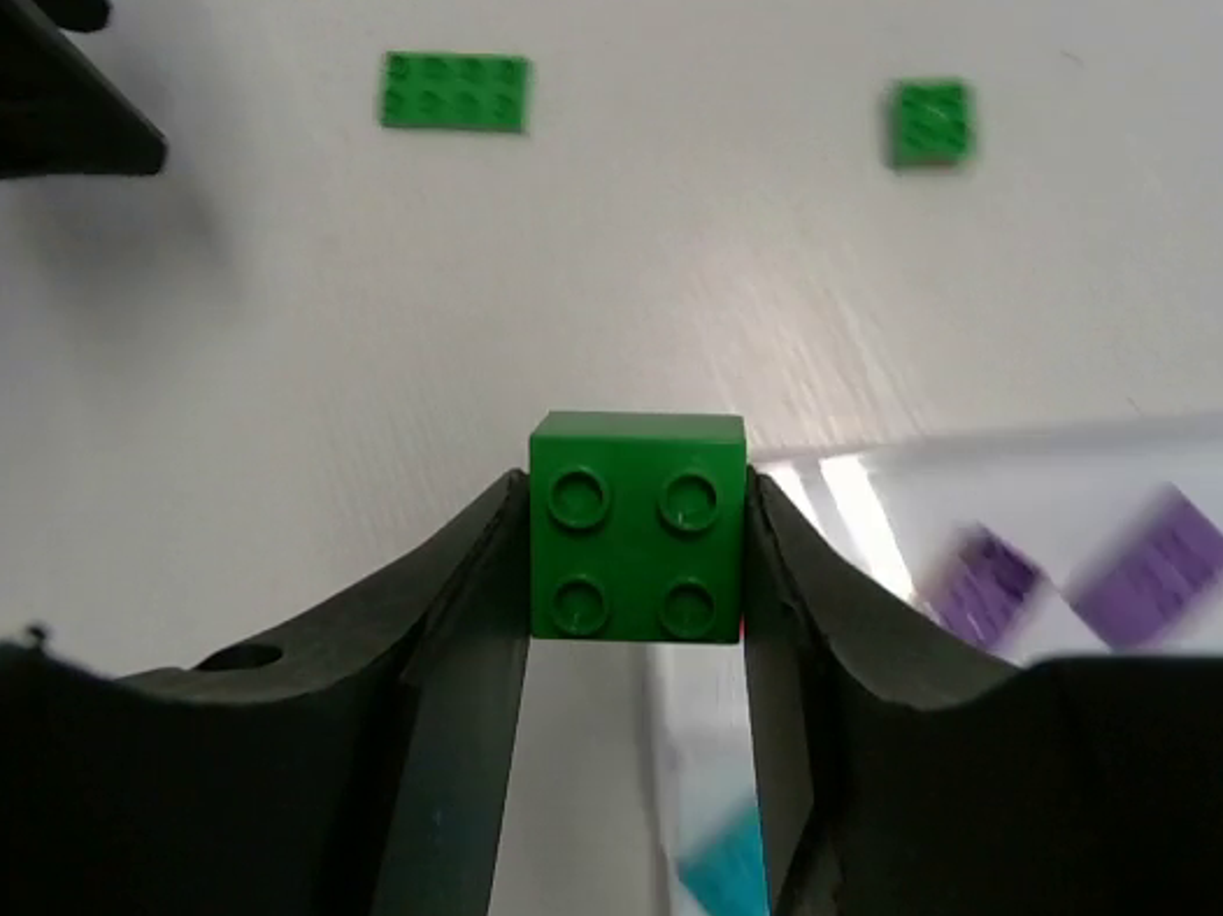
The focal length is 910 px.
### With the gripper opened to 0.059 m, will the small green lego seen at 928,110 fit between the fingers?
Yes.

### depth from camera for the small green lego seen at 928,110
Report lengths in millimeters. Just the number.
370

